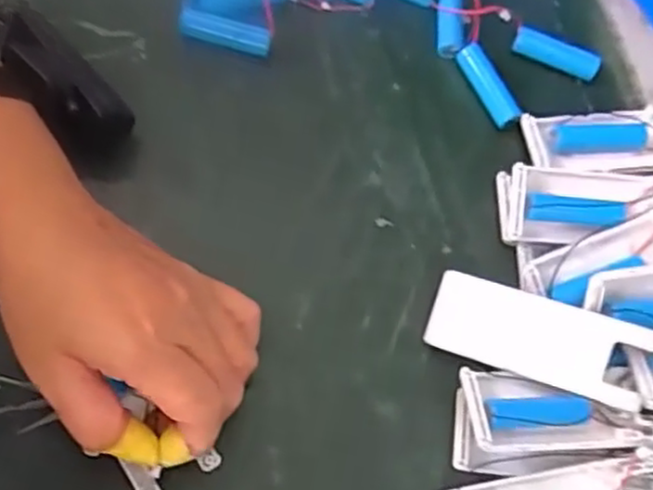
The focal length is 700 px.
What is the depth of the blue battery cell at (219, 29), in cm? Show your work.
Edges: (179, 20), (270, 44)
Actual span ≈ 5.2 cm
Span in the image = √((270 - 179)² + (44 - 20)²) = 94 px
Distance from the camera = focal length × actual span / span in the image = 700 × 5.2 / 94 = 38.7 cm
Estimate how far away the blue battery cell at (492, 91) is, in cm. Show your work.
Edges: (464, 47), (511, 122)
Actual span ≈ 5.0 cm
Span in the image = √((511 - 464)² + (122 - 47)²) = 89 px
Distance from the camera = focal length × actual span / span in the image = 700 × 5.0 / 89 = 39.3 cm
